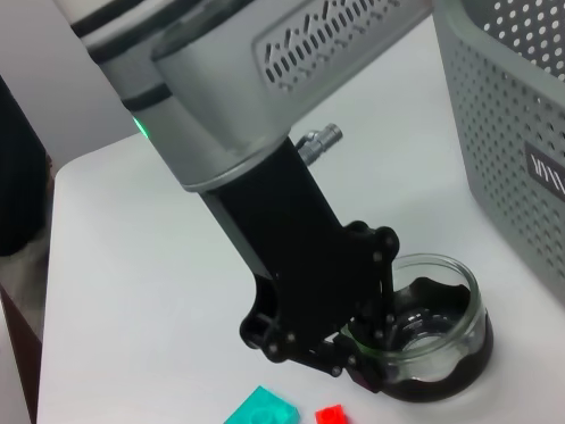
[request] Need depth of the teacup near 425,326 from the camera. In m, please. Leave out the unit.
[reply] 0.391
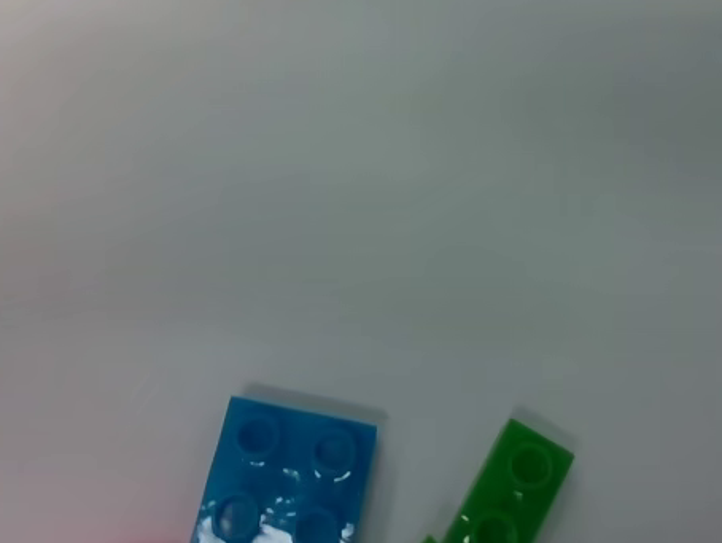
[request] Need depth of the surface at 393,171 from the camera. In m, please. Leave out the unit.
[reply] 0.230
